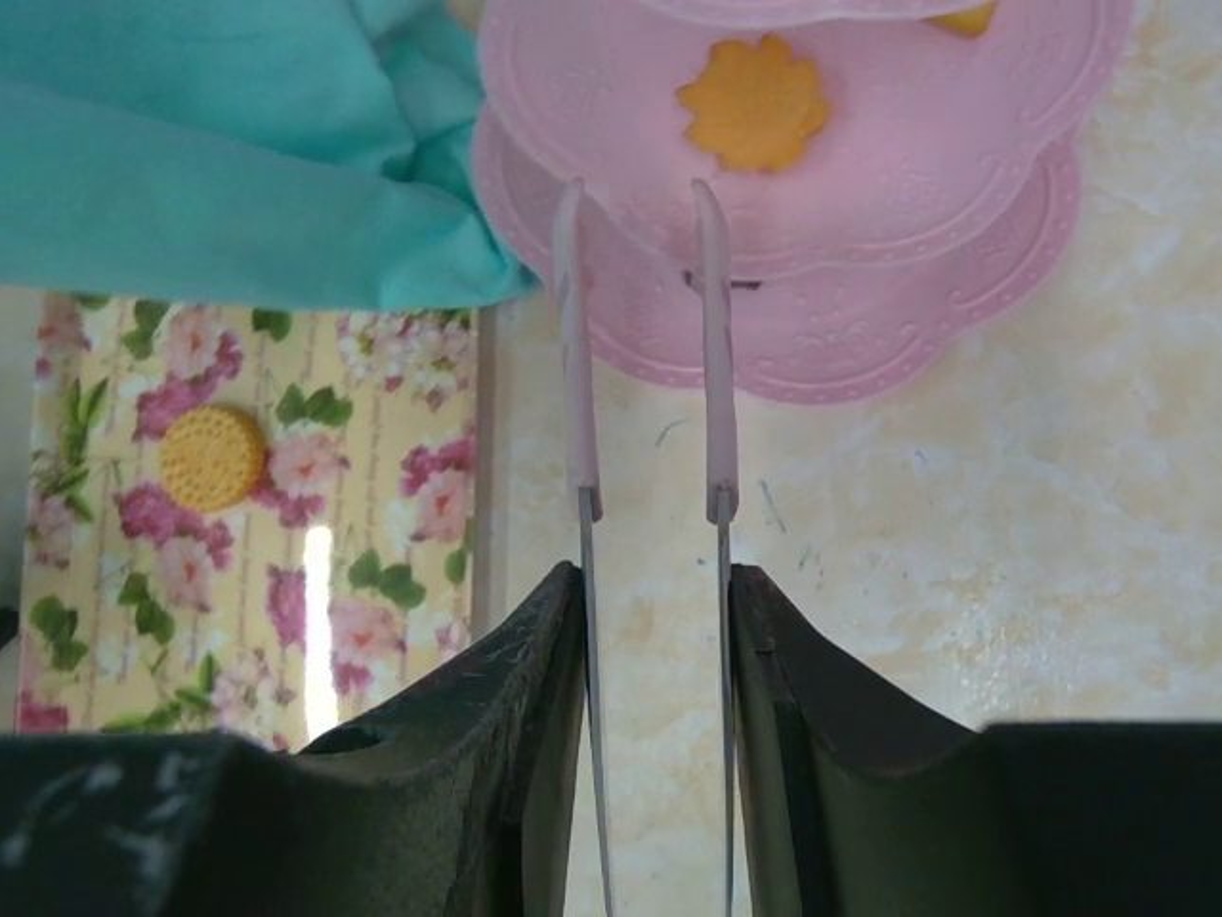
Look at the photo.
1. Passing an item from the spot of the yellow-orange snack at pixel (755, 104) to the spot of the orange cookie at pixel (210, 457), which image direction does it move: left or right?
left
2. Cutting a strip off one side of this photo to lose the yellow-orange snack but keep the orange cookie, which side should I cut, left or right?
right
3. If you read the image row by row starting at the bottom edge, which of the orange cookie or the yellow-orange snack comes up first?
the orange cookie
4. Suppose a depth sensor read the orange cookie as exactly as far away as the yellow-orange snack, and the reading for the yellow-orange snack was accurate. Was the reading for the orange cookie too low or too high?
too low
5. Which image direction, right or left, takes a centred tool toward the floral tray at pixel (243, 619)?
left
